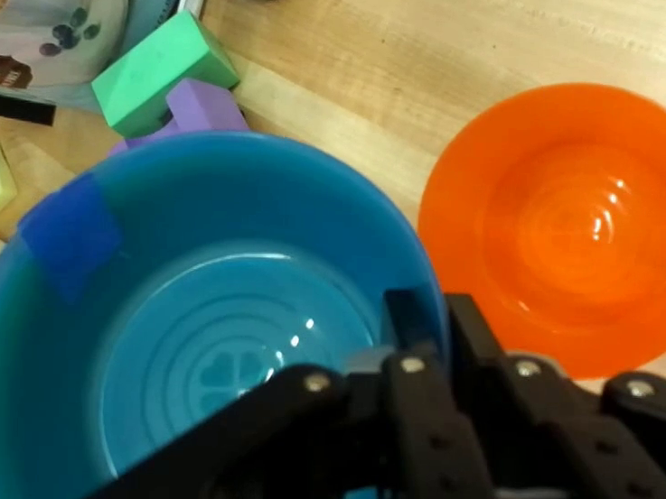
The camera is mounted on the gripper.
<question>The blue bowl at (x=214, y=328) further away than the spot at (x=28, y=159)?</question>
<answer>No</answer>
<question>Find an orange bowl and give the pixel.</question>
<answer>(x=580, y=220)</answer>
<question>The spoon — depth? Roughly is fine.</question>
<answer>No spoon visible</answer>
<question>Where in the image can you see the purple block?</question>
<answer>(x=207, y=106)</answer>
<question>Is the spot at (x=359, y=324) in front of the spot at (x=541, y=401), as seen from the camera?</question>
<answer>No</answer>
